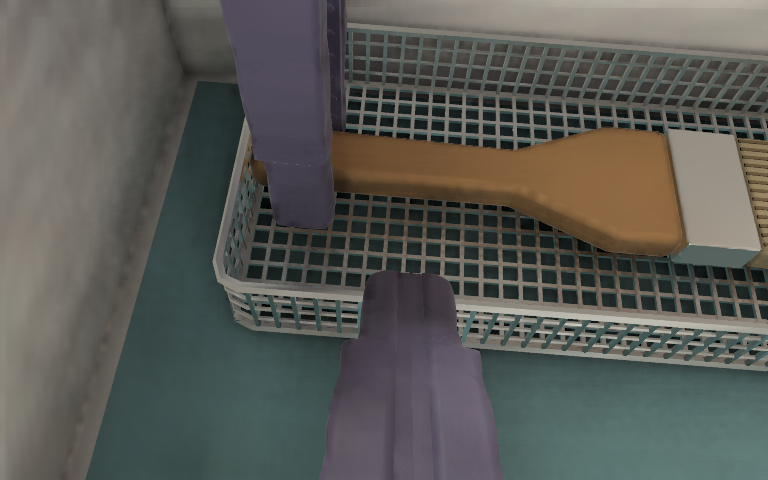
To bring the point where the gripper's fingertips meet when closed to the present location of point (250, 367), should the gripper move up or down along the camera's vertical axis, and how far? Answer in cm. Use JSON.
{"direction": "down", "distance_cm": 2.1}

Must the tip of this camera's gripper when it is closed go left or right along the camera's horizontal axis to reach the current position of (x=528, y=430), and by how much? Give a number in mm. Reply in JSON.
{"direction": "right", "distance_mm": 34}

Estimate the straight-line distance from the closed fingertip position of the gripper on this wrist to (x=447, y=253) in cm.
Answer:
4.5

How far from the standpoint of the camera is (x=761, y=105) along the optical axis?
0.237 m

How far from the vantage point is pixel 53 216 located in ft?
0.512

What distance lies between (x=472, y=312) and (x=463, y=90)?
0.100 m

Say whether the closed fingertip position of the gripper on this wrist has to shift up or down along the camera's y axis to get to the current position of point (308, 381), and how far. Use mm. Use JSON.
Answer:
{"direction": "down", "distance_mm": 25}

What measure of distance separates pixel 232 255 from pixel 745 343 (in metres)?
0.154

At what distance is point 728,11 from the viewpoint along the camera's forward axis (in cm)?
20.2

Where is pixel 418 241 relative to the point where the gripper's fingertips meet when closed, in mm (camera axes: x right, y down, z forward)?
(5, -15, 40)

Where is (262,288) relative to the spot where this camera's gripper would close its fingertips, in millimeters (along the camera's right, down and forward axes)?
(-37, -3, 0)

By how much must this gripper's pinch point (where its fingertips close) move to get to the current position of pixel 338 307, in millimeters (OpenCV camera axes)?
(-18, 2, 7)

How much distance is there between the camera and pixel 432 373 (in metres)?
0.119

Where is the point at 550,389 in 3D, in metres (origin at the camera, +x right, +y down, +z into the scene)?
(0.048, 0.043, 0.188)

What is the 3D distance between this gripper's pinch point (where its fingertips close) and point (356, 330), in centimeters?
3.0

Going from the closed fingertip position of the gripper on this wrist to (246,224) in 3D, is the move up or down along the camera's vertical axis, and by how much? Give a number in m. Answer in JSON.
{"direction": "up", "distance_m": 0.021}

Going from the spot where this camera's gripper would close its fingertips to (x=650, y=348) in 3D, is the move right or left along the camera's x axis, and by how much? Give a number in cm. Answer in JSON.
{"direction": "right", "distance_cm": 7.0}

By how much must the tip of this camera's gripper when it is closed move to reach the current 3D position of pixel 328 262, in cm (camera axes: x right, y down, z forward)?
(-2.3, -0.9, 3.8)

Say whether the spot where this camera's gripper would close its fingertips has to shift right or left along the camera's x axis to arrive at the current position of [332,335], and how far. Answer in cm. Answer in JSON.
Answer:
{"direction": "left", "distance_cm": 2.1}
